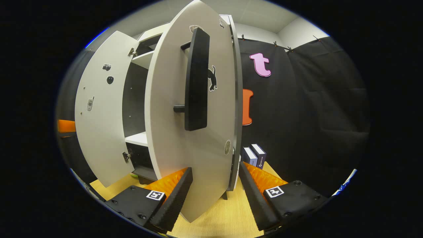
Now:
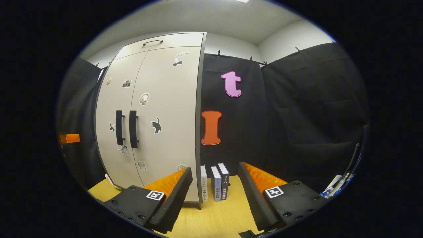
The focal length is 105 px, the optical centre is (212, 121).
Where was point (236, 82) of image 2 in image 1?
[265, 63]
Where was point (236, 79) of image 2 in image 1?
[264, 60]
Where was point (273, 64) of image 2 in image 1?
[297, 49]
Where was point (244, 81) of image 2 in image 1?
[272, 63]
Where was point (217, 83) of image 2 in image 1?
[246, 63]
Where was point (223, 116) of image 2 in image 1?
[254, 95]
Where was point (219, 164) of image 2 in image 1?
[253, 145]
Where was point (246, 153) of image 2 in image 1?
[276, 139]
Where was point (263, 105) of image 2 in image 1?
[293, 87]
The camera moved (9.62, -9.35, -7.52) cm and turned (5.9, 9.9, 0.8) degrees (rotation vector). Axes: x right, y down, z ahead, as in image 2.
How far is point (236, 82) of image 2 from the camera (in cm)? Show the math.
Match in image 1: (265, 63)
Lens distortion: too large to triangulate
Estimated depth ≈ 91.3 cm
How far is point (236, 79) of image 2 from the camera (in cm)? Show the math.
Match in image 1: (264, 60)
Lens distortion: too large to triangulate
Estimated depth ≈ 90.8 cm
